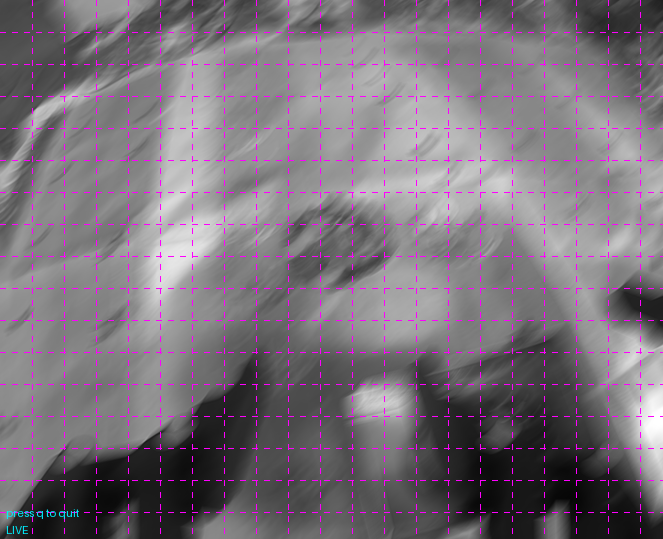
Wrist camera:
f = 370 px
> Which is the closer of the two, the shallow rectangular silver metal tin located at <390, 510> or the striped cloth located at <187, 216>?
The shallow rectangular silver metal tin.
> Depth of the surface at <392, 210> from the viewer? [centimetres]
Around 33.4 cm.
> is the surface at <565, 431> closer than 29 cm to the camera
Yes.
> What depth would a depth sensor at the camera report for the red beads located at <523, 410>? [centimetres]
Around 22.5 cm.
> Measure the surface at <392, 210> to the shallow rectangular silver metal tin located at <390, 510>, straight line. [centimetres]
Around 24.9 cm.
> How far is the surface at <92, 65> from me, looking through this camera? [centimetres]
Around 56.7 cm.
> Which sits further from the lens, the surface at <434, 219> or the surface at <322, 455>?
The surface at <434, 219>.
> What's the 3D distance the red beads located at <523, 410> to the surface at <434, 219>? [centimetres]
Around 17.9 cm.
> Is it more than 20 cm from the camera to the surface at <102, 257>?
Yes.
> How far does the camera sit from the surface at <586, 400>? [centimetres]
Around 17.1 cm.
